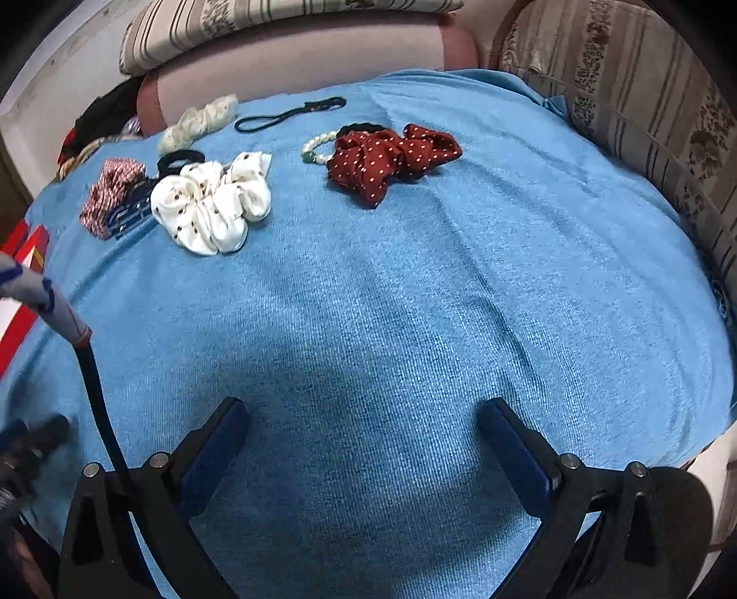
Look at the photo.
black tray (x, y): Not found
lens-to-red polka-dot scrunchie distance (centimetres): 15.9
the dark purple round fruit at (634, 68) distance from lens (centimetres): Dark purple round fruit not found
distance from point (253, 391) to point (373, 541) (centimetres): 8.0
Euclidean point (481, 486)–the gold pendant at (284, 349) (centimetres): Not in this picture
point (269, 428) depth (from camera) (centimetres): 10.6
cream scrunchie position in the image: (198, 120)
